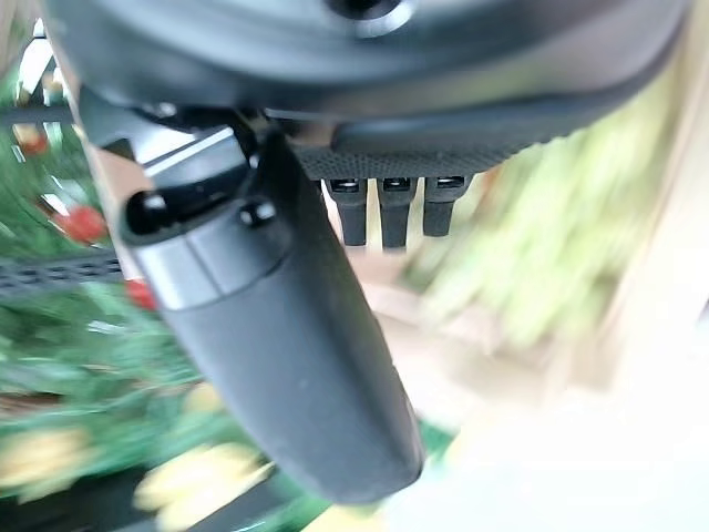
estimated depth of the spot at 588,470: 7.7 inches.
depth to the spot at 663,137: 6.1 inches.
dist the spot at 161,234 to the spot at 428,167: 2.6 inches.
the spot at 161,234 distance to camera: 2.2 inches.
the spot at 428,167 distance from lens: 3.5 inches.
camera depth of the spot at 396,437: 3.1 inches.
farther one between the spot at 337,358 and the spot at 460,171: The spot at 460,171.
